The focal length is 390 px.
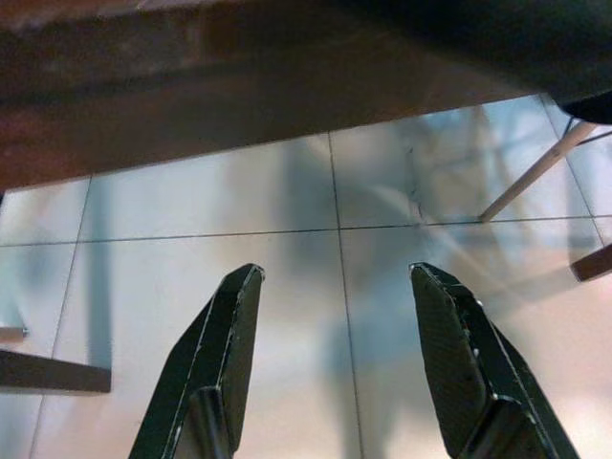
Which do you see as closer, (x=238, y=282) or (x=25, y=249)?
(x=238, y=282)

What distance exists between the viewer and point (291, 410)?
28.04 inches

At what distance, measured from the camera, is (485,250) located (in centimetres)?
84.8

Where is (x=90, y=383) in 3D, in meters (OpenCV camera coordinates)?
(-0.380, 0.269, 0.678)

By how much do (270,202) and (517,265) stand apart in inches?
22.00

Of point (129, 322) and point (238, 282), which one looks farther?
point (129, 322)

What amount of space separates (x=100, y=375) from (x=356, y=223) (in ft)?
1.918

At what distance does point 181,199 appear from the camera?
89.7 centimetres

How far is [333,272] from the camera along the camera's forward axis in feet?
2.723

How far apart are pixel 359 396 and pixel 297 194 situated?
0.447 m

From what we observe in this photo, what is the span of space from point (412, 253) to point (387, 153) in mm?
264

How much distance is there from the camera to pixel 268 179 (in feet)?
3.024

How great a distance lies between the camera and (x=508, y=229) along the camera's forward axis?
0.867 meters

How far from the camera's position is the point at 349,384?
73.6 cm

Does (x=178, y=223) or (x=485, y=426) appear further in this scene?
(x=178, y=223)

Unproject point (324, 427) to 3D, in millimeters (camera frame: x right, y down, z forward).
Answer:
(29, 357, 701)

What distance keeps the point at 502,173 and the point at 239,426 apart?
985mm

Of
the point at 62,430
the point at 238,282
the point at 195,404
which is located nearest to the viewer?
the point at 195,404

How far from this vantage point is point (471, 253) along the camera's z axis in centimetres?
84.5

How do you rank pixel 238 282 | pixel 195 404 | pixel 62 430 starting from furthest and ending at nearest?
1. pixel 62 430
2. pixel 238 282
3. pixel 195 404

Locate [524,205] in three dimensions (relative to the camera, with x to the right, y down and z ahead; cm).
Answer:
(49.7, -5.7, 89.3)

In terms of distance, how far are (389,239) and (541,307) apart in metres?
0.338

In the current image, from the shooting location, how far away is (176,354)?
7.7cm
